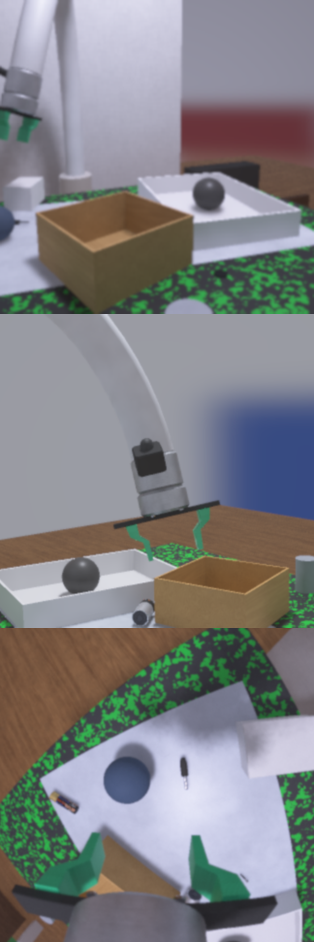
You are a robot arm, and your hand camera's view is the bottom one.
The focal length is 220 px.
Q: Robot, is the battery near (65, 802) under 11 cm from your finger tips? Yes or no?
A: No
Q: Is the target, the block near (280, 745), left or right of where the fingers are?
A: Confirmed: right.
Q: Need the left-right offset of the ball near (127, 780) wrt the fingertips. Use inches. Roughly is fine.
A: Roughly 1 in to the left for the ball near (127, 780).
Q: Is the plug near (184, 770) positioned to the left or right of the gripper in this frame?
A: right
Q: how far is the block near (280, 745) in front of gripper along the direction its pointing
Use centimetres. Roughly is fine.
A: Looks like 9 cm.
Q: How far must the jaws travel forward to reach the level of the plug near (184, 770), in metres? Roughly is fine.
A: 0.14 m from the fingertips.
